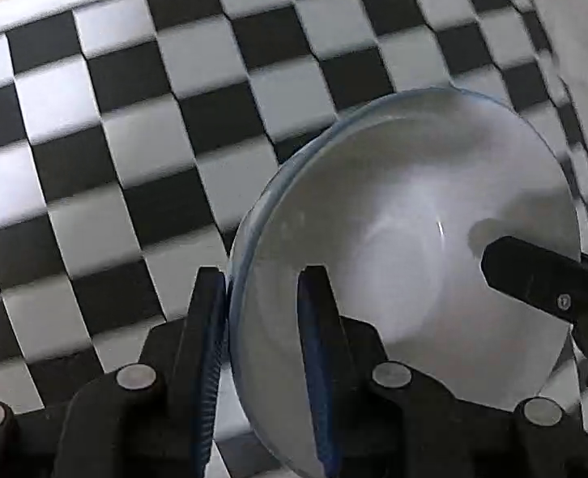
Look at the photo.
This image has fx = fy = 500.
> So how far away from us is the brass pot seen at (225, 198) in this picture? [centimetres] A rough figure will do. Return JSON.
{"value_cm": null}
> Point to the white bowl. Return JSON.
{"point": [416, 240]}
